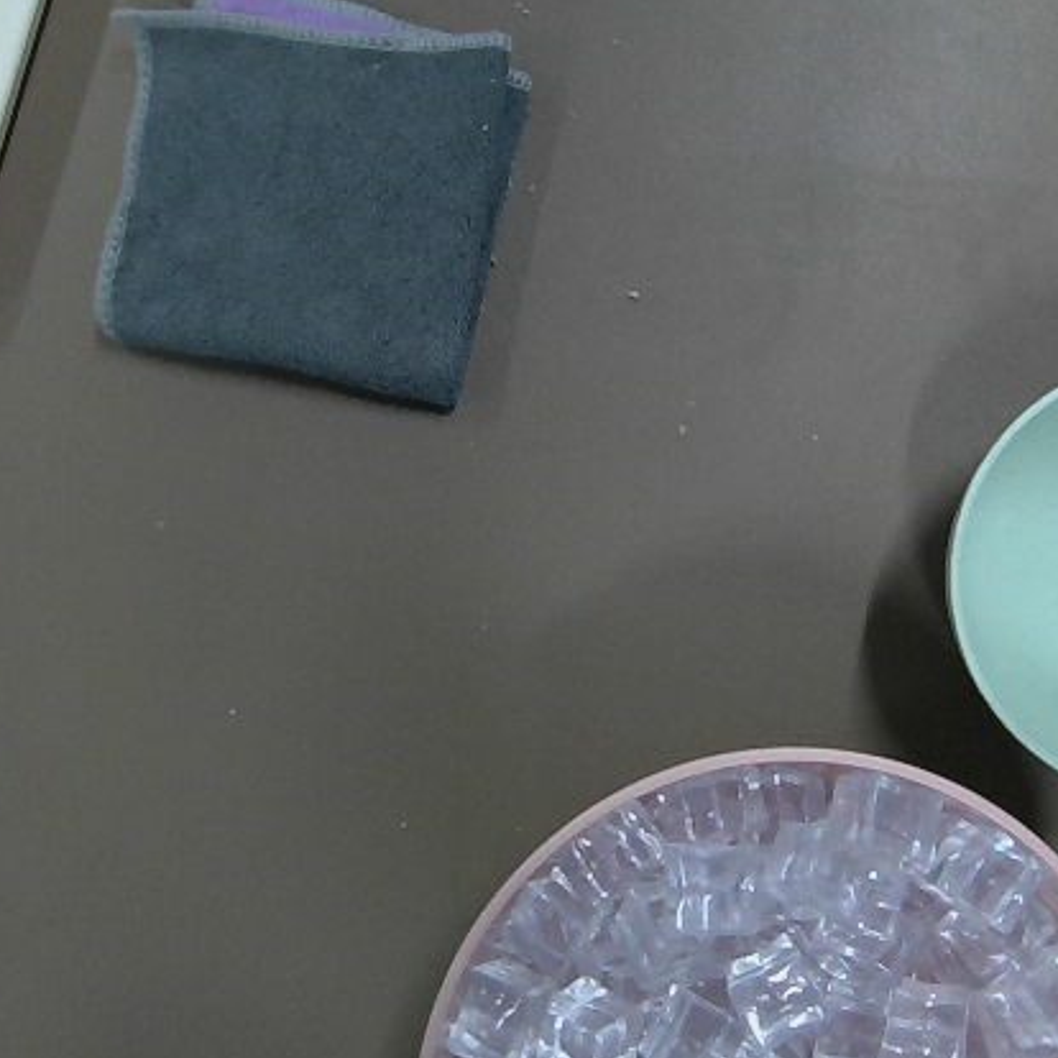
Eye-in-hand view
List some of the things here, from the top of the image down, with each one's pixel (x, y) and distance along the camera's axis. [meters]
1. dark gray cloth: [325, 205], 0.398 m
2. clear plastic cube: [900, 819], 0.321 m
3. clear plastic cube: [775, 990], 0.342 m

